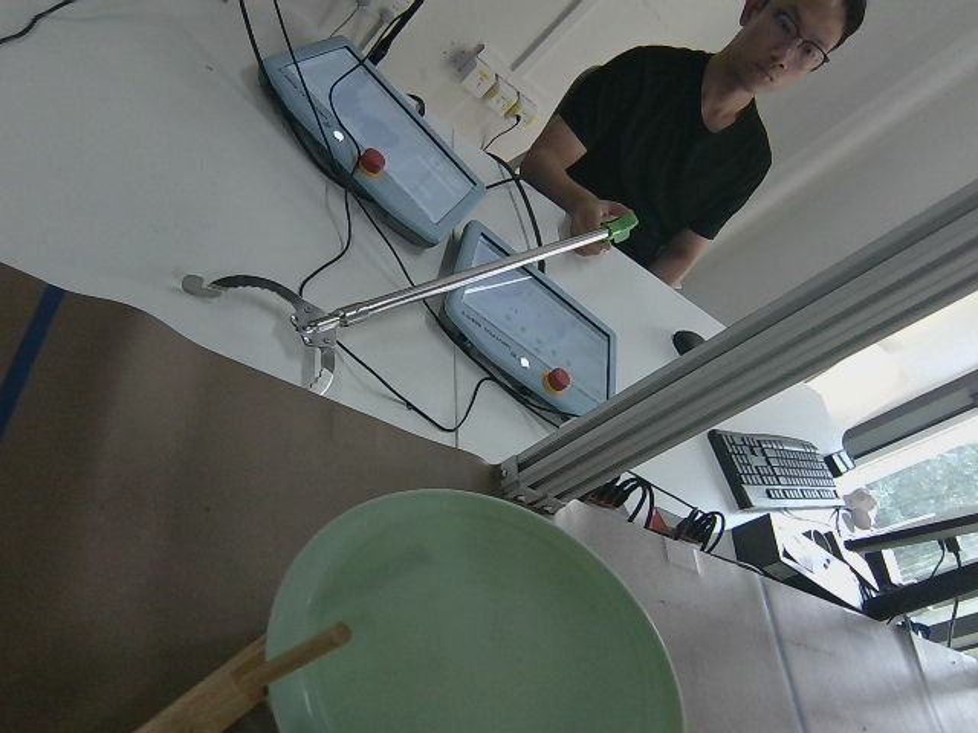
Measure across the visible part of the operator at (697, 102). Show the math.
Real size ≈ 39.2 cm
Edge pixels: (624, 53), (771, 152)
Apparent size = √((771 - 624)² + (152 - 53)²) = 177 px
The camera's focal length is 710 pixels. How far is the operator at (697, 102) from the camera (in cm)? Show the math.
Distance from the camera = focal length · real size / apparent size = 710 · 39.2 / 177 = 157.2 cm
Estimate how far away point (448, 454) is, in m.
0.61
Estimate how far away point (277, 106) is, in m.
0.86
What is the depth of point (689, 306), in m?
1.49
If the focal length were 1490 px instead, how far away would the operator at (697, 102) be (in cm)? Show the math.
Distance from the camera = focal length · real size / apparent size = 1490 · 39.2 / 177 = 330.0 cm
